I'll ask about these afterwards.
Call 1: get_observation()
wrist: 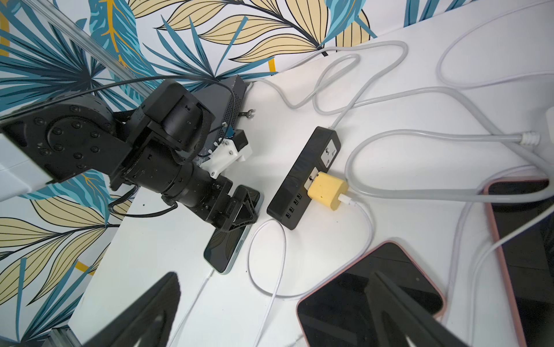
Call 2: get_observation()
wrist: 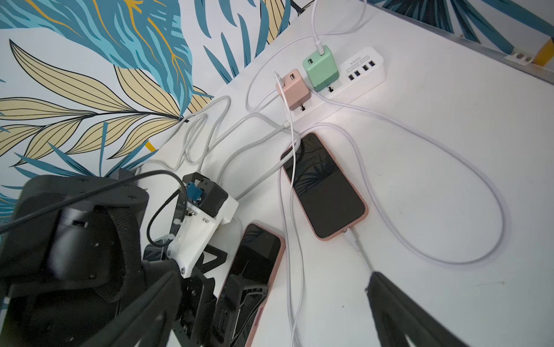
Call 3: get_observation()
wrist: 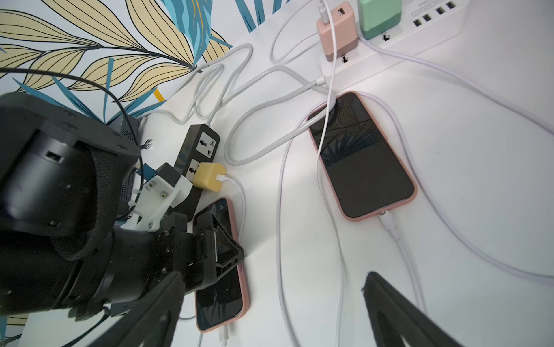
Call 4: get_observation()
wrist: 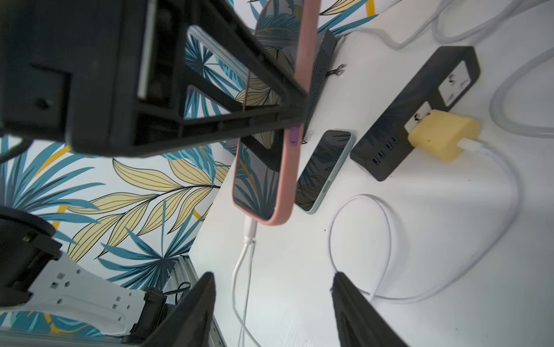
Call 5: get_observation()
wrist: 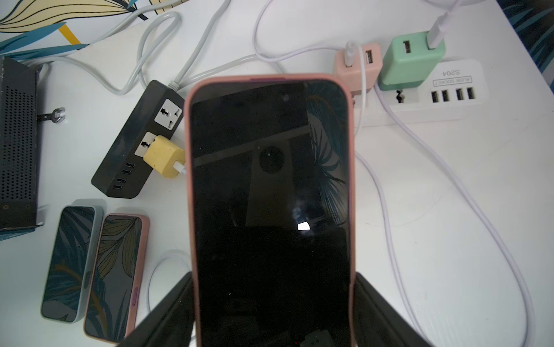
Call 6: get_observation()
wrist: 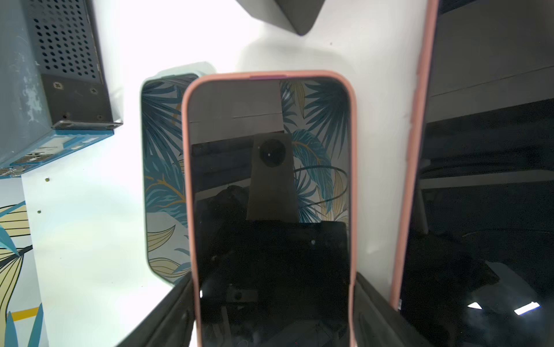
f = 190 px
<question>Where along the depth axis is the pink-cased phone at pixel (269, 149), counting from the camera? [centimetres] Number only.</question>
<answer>8.5</answer>
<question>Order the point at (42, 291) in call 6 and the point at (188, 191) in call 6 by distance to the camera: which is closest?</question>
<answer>point at (188, 191) in call 6</answer>
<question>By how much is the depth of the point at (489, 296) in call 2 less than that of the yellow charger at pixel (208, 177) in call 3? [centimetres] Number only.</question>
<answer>14.1</answer>
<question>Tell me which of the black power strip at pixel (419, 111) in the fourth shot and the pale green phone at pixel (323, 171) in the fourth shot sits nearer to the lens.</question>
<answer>black power strip</answer>
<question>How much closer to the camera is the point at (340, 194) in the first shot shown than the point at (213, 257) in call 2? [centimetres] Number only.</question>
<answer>4.4</answer>
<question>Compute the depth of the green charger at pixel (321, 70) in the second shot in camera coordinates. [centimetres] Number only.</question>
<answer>28.5</answer>
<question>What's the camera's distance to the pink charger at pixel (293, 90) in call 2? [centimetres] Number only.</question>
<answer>29.7</answer>
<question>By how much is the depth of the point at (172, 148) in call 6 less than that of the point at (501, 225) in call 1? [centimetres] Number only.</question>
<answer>5.2</answer>
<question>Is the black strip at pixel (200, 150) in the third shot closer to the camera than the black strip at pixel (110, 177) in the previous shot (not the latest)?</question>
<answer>No</answer>
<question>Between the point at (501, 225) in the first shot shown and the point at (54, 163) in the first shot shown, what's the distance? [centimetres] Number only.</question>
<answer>42.5</answer>
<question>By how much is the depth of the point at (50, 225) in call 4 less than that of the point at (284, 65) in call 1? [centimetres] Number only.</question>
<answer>30.3</answer>
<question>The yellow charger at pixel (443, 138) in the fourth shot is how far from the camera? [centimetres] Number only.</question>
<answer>19.7</answer>
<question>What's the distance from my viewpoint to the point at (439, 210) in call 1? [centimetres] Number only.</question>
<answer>22.9</answer>
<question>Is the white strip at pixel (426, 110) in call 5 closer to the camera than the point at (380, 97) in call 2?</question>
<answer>Yes</answer>
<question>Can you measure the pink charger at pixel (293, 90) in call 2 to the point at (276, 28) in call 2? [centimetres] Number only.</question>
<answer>33.6</answer>
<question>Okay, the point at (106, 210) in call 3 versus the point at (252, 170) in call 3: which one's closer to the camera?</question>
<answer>point at (106, 210) in call 3</answer>
